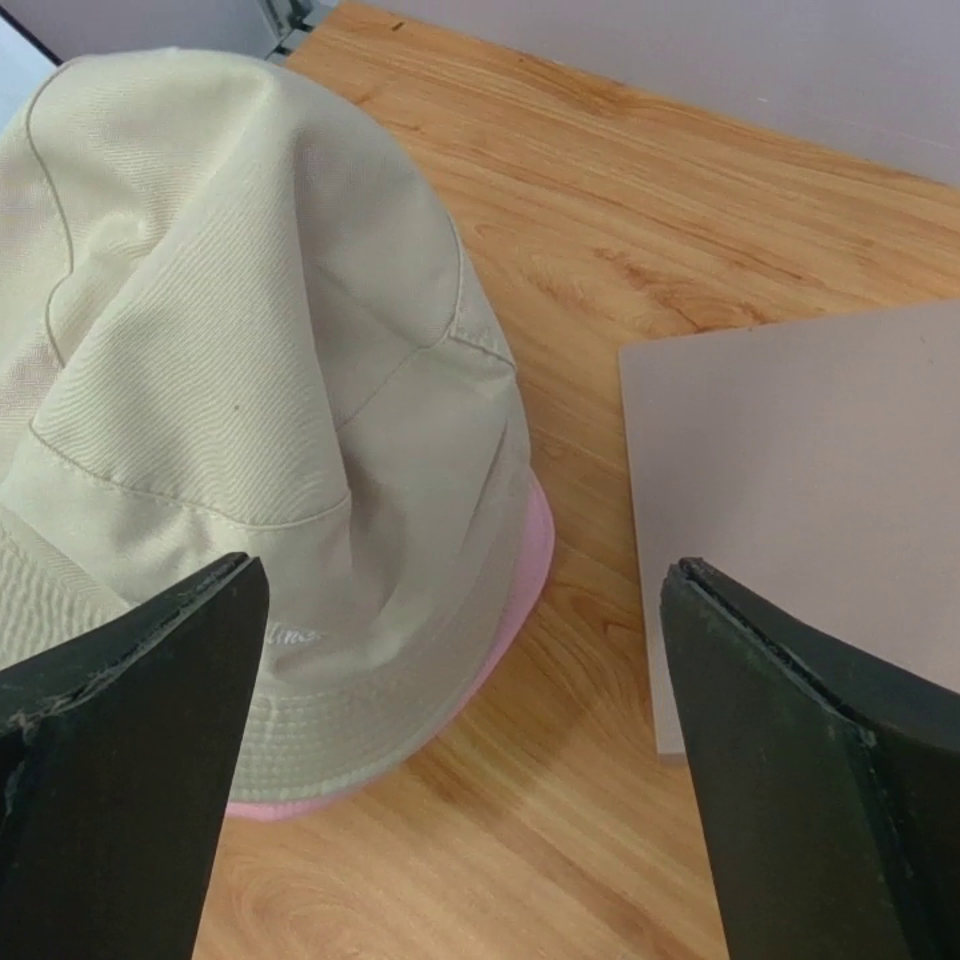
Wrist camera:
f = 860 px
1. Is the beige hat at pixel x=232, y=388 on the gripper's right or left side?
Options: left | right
left
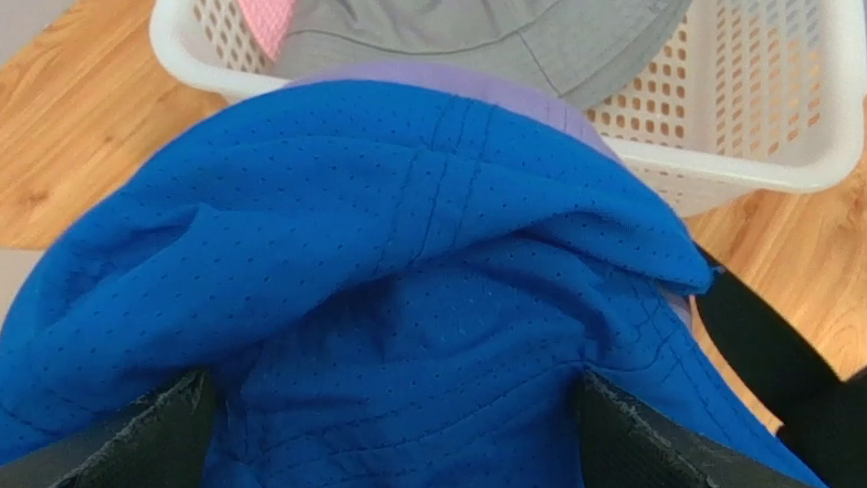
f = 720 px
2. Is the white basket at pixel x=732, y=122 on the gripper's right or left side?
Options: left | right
right
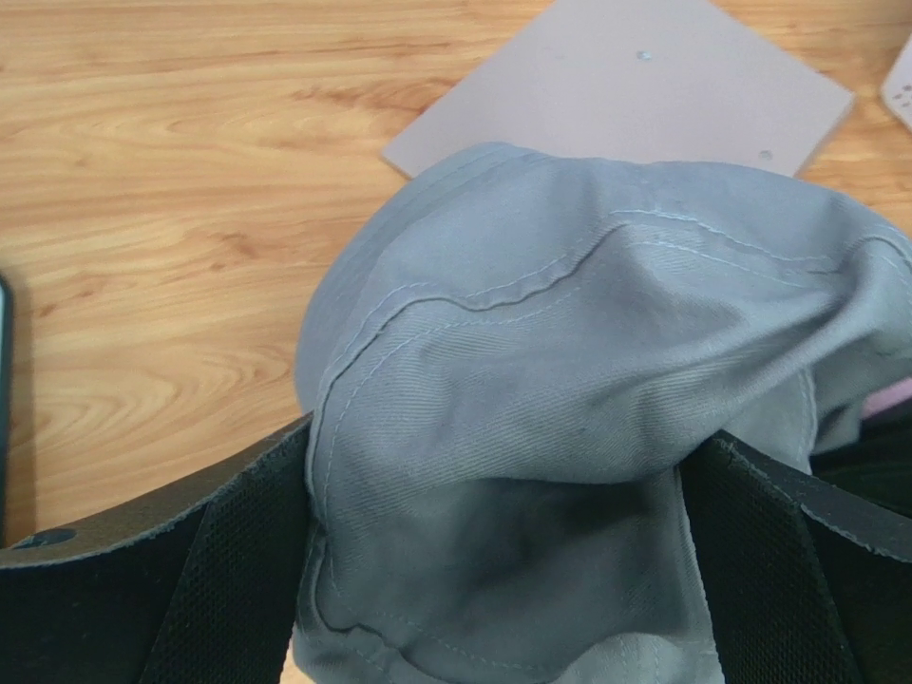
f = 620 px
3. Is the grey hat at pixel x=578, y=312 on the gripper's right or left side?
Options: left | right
right
